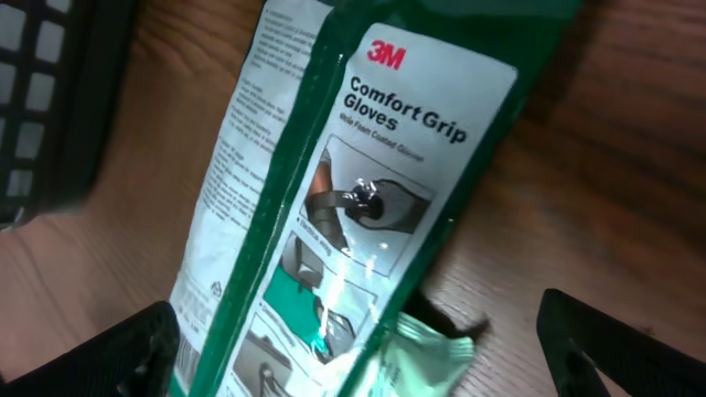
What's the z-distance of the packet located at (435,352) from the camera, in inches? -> Estimated at 5.8 inches.
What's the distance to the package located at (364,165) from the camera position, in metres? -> 0.140 metres, roughly.
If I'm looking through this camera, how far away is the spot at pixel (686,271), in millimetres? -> 123 millimetres or so.
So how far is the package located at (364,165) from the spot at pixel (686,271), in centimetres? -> 11.9 centimetres or so.
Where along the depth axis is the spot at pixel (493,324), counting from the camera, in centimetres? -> It's roughly 15.3 centimetres from the lens.
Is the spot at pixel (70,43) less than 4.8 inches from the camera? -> nope
